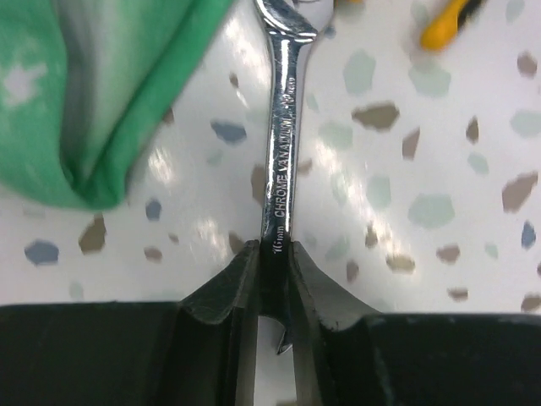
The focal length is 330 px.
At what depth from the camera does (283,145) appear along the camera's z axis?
0.144 metres

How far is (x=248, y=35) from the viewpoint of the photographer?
14.1 centimetres

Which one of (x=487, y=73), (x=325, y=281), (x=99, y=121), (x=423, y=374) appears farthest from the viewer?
(x=487, y=73)

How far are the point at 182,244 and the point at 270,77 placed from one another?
0.277ft

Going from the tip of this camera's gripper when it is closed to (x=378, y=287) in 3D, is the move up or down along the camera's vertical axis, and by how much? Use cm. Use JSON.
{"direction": "down", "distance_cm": 1.9}

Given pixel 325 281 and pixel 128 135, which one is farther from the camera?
pixel 128 135

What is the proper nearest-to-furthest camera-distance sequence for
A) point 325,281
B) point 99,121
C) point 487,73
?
point 325,281 → point 99,121 → point 487,73

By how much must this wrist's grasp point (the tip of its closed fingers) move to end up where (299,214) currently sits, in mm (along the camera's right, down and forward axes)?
(12, -15, 2)

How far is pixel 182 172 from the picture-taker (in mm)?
149

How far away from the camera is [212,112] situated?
145 millimetres

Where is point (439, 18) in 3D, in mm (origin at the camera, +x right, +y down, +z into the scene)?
(63, -73, 126)

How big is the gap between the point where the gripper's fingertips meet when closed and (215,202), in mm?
33

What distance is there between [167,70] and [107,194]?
5.7cm

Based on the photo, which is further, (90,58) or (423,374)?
(90,58)

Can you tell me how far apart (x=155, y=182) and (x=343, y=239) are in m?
0.089

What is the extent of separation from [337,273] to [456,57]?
0.109 m

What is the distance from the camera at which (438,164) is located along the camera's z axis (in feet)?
0.488

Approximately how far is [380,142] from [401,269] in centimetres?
6.0

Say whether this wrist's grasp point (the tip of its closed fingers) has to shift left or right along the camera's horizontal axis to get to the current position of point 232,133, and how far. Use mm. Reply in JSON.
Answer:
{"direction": "left", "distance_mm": 19}

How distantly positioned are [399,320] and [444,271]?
0.462ft

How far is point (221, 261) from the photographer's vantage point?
6.08 inches

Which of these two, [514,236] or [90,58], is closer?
[90,58]

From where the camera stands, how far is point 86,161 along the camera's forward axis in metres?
0.130

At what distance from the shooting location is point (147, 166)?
148 mm

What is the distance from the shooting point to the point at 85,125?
122mm

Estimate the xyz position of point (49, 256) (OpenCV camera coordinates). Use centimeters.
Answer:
(-10.7, 2.3, 15.4)

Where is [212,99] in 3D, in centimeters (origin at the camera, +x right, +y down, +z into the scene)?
(-2.8, -4.7, 14.5)
